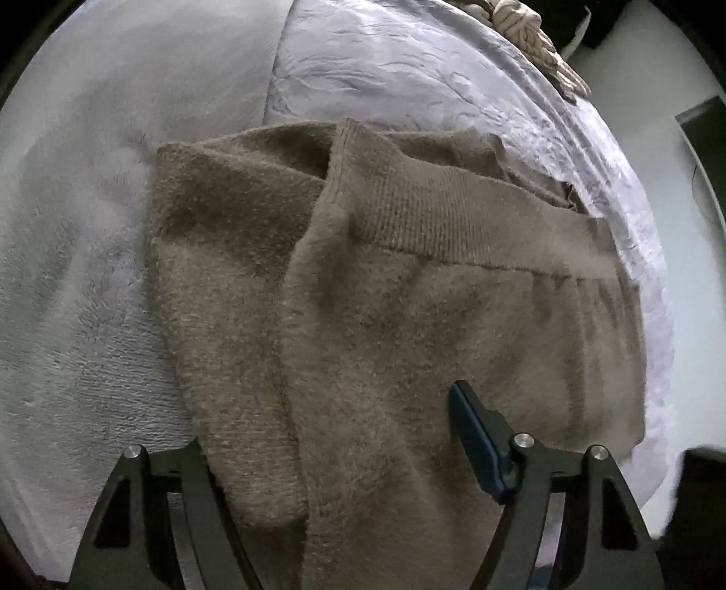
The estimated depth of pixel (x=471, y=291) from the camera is 13.6 cm.
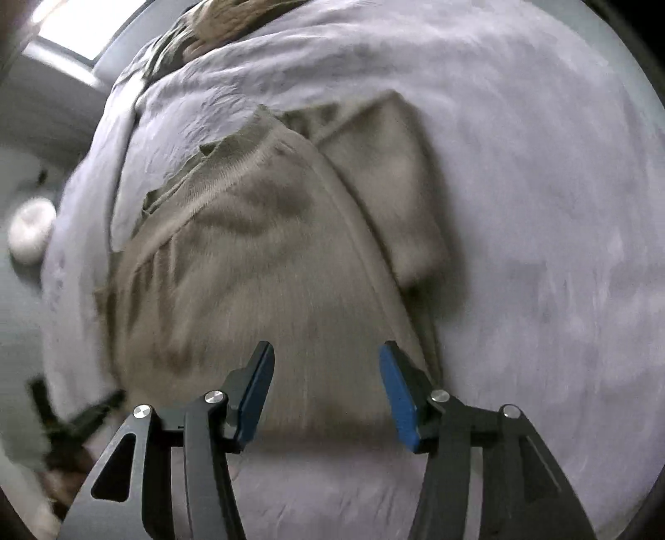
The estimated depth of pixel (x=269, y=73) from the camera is 21.8 cm.
